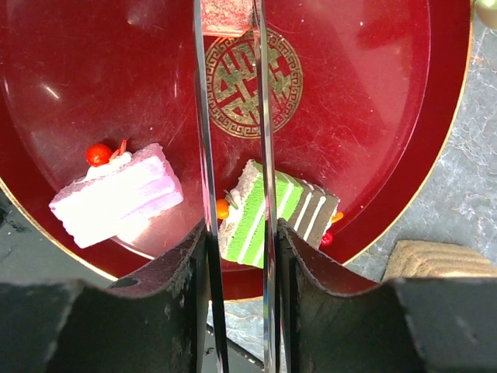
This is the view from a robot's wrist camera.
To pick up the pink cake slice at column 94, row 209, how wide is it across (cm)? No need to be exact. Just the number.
3
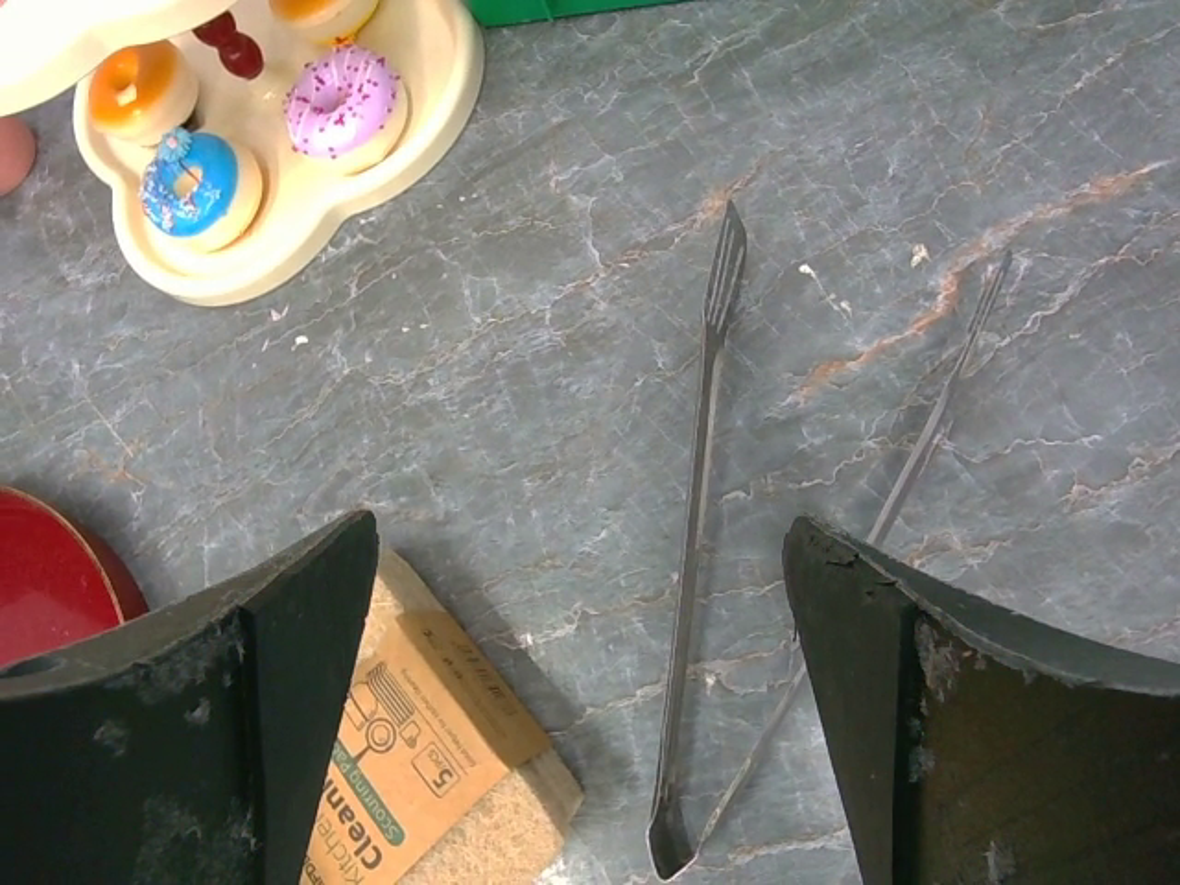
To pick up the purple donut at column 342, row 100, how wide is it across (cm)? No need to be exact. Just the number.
7
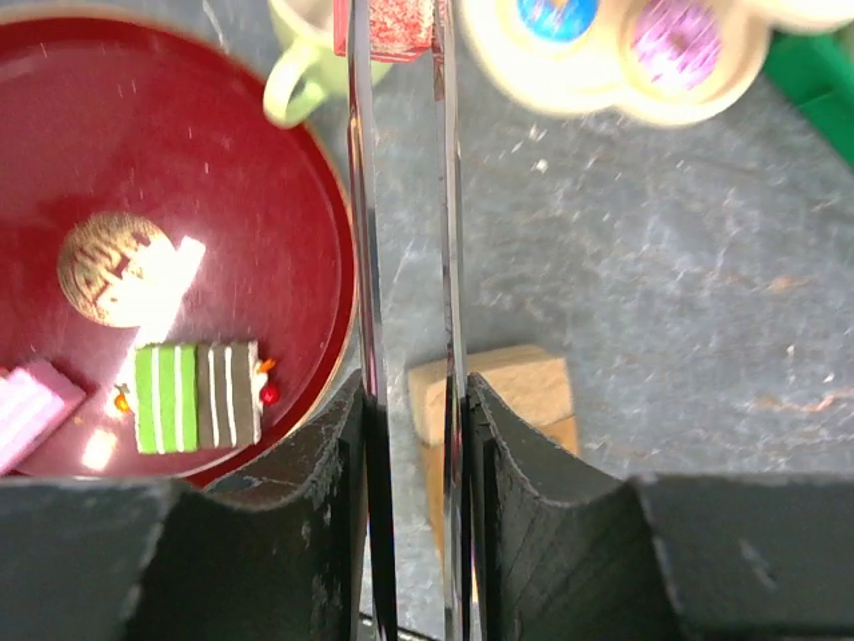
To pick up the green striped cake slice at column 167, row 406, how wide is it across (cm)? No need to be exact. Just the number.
3
